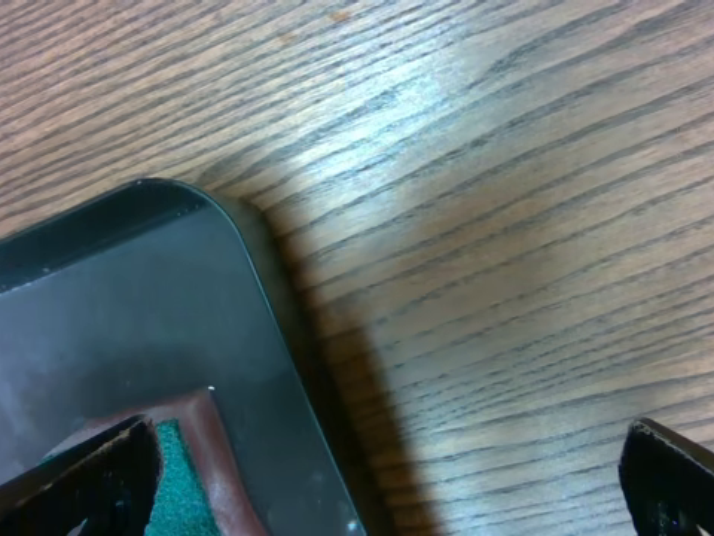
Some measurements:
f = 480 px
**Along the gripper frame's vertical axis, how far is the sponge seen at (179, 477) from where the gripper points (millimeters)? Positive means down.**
+60

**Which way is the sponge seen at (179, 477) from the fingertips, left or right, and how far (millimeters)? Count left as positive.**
+70

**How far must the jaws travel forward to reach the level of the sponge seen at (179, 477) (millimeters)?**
44

